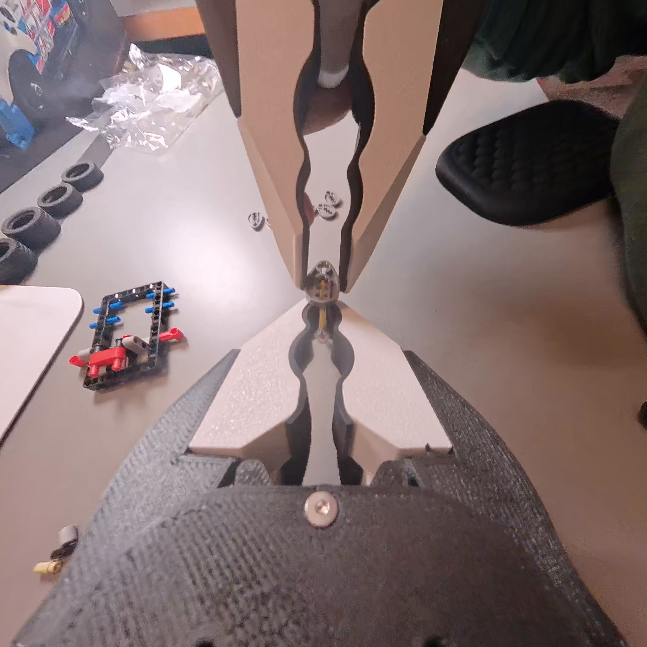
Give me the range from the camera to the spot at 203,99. 40.9 cm
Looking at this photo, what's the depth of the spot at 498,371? 18.2 cm
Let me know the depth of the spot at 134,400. 20.2 cm
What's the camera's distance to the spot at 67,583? 4.4 cm
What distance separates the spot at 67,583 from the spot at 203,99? 54.4 cm
